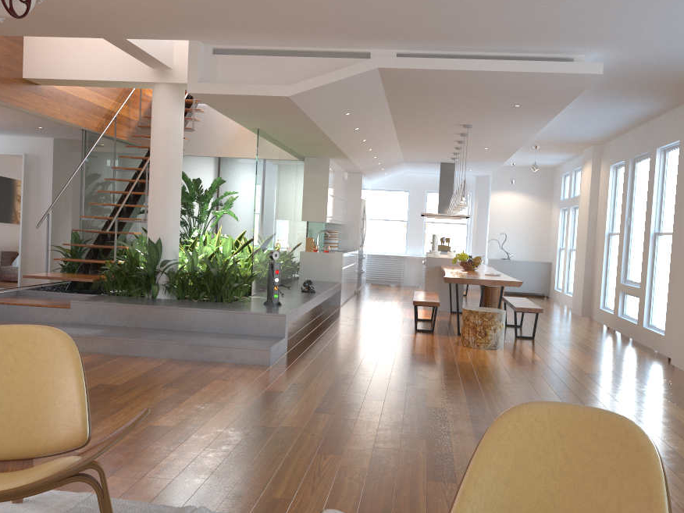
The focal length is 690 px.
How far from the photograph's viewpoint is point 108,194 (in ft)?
31.5

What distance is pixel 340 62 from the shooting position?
19.4ft

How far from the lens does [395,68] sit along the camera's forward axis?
225 inches

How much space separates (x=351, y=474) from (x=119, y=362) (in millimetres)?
3001

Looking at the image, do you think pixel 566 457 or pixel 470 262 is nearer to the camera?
pixel 566 457

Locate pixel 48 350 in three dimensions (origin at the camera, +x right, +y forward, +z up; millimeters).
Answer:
(-1142, 2703, -364)

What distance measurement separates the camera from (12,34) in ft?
19.9

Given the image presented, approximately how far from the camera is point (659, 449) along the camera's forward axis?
397 cm

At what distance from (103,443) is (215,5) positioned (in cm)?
352

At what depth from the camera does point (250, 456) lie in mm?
3517

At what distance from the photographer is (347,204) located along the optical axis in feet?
43.2

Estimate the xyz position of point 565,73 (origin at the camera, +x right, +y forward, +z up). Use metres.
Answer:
(1.80, 5.58, 1.47)

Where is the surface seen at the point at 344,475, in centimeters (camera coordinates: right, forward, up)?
(1, 331, -105)

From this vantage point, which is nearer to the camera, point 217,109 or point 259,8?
point 259,8

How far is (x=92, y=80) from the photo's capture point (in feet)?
23.7

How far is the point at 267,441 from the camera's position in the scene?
149 inches

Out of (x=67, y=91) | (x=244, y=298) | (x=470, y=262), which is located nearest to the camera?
(x=244, y=298)

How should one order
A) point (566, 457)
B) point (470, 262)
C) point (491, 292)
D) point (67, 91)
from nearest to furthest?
1. point (566, 457)
2. point (67, 91)
3. point (470, 262)
4. point (491, 292)

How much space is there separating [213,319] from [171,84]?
2.49m

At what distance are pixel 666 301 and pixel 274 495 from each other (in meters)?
6.17

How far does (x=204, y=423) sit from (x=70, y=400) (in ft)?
5.02

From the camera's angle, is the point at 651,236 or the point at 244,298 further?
the point at 651,236

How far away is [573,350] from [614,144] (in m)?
3.94
